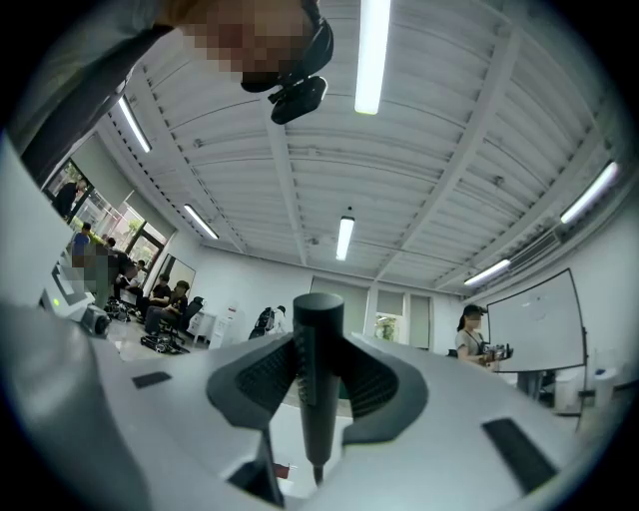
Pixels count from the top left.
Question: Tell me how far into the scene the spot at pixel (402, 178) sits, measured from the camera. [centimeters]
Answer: Close to 154.8 centimeters.

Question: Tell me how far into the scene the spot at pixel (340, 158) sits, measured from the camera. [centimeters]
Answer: Close to 152.6 centimeters.

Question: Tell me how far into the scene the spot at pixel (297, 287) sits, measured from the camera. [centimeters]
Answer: Close to 377.6 centimeters.

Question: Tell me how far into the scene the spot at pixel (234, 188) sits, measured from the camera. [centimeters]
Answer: Close to 220.2 centimeters.

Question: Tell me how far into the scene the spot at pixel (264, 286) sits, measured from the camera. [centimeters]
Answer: Close to 376.0 centimeters.

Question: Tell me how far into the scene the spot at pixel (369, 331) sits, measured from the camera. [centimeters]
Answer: Close to 328.4 centimeters.

